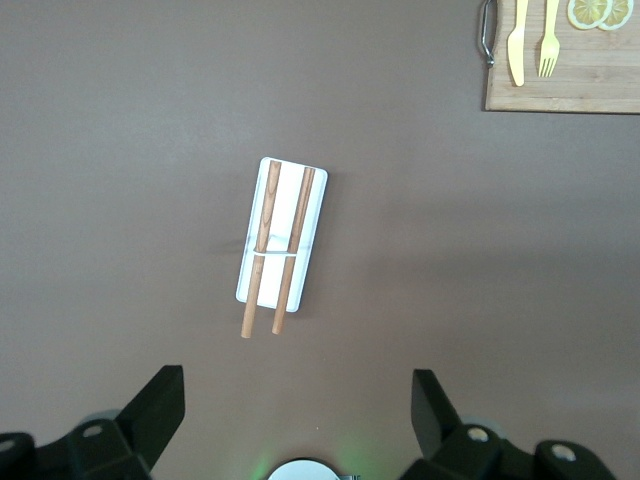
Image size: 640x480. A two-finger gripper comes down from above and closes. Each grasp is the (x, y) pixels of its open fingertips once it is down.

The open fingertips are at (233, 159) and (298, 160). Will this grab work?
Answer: No

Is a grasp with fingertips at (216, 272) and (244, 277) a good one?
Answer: No

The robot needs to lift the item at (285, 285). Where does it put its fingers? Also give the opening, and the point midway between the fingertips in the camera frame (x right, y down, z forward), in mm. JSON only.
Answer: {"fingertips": [[276, 268], [283, 236]], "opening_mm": 47, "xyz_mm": [-58, 11, 527]}

